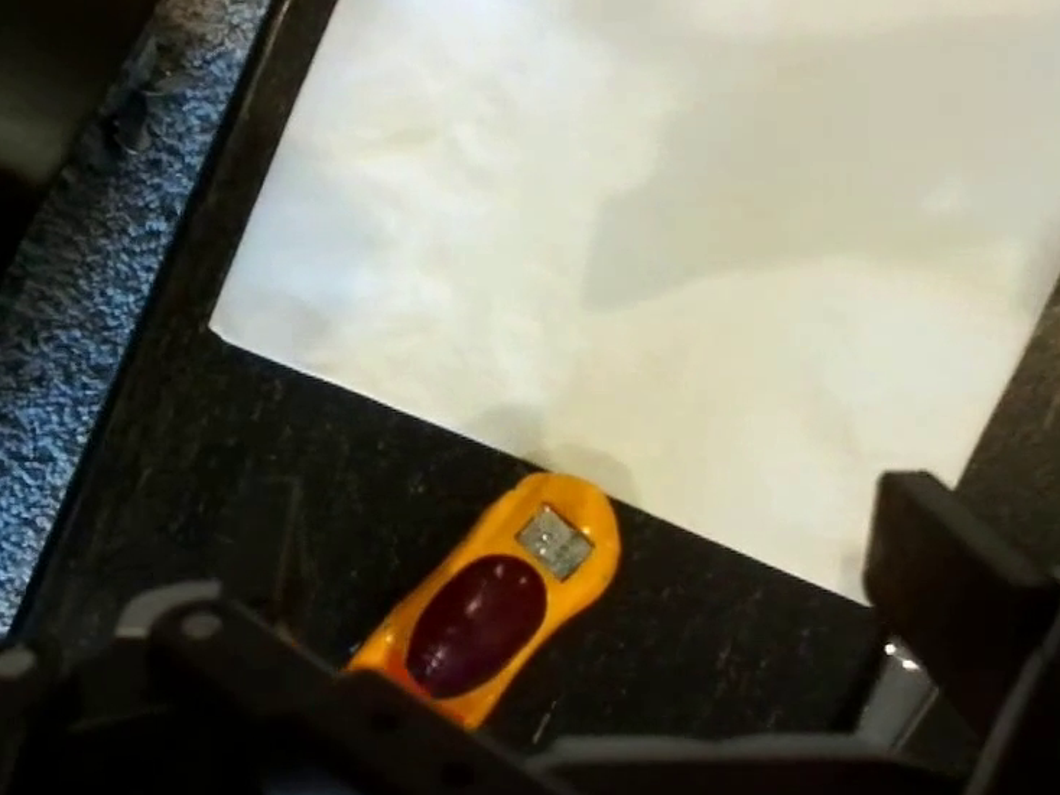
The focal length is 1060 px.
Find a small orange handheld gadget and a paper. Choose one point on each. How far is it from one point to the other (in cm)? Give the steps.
Small orange handheld gadget: pixel (529, 570), depth ≈ 22.3 cm
Paper: pixel (721, 97), depth ≈ 22.5 cm
Difference in the image plane ≈ 10.8 cm
Depth difference = 22.5 - 22.3 = 0.2 cm
Straight-line distance = √(difference in the image plane² + depth difference²) = √(10.8² + 0.2²) = 10.8 cm
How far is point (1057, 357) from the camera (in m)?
0.233
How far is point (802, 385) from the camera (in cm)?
23.3
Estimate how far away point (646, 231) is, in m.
0.228
